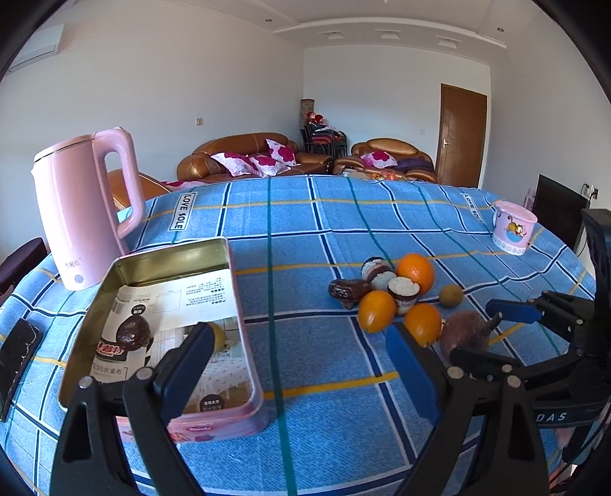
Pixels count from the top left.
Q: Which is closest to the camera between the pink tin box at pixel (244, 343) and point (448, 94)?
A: the pink tin box at pixel (244, 343)
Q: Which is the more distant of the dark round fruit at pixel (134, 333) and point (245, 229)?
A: point (245, 229)
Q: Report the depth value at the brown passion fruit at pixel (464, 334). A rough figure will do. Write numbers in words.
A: fourteen centimetres
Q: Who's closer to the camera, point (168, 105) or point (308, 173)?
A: point (168, 105)
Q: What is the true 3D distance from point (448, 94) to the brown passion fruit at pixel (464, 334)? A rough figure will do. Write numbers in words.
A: four hundred fifty-one centimetres
